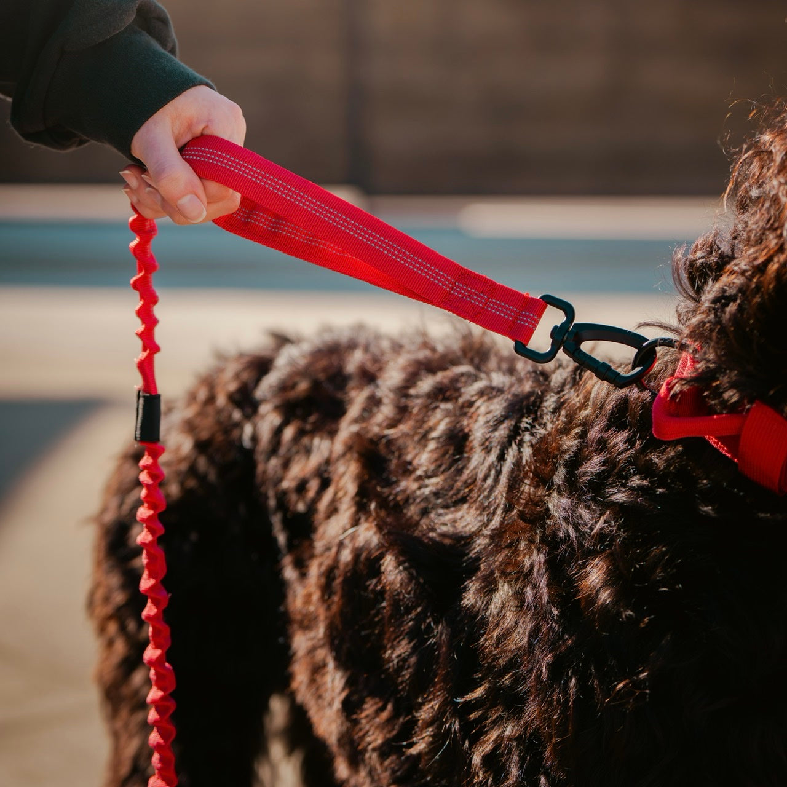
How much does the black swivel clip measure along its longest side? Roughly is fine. About 3 inches.
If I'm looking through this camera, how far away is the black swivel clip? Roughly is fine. About 31 inches.
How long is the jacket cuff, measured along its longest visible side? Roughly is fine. About 4 inches.
